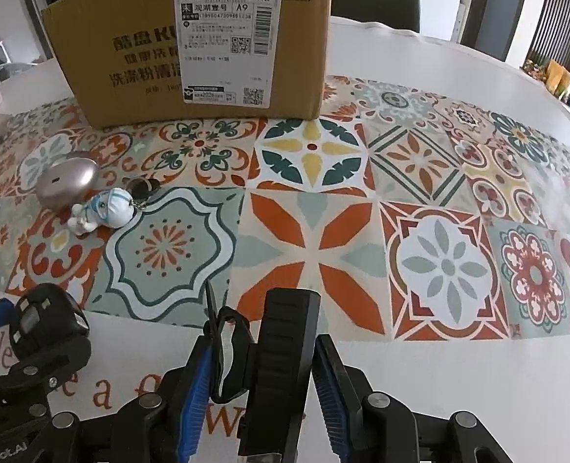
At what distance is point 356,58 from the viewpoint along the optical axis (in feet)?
1.157

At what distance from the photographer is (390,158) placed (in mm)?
230

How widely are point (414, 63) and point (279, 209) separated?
0.349 m

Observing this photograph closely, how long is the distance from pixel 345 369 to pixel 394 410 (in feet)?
0.073

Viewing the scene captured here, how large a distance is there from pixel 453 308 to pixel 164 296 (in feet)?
0.566

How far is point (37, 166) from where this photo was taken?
235 mm

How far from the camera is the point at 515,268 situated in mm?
176

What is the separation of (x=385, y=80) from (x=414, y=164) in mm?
155

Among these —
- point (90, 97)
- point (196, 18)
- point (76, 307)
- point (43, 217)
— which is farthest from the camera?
point (90, 97)

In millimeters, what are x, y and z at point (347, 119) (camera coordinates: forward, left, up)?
(260, -58, 104)

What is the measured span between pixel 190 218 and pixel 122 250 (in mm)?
51

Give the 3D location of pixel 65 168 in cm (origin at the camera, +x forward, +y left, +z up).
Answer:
(18.5, 16.8, 5.5)

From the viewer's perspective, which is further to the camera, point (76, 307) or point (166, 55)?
point (166, 55)

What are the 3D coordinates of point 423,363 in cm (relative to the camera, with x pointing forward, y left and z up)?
(14.1, -7.7, -6.9)

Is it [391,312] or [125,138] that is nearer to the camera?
[391,312]

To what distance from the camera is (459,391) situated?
131mm

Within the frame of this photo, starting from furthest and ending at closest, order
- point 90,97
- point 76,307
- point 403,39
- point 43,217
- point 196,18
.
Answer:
point 403,39 > point 90,97 > point 43,217 > point 196,18 > point 76,307

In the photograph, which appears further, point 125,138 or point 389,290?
point 125,138

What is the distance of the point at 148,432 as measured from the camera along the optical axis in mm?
54

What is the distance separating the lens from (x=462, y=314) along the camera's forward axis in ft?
0.515

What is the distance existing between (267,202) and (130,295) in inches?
4.17

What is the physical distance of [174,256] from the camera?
6.90 inches

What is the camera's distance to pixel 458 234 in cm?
19.0
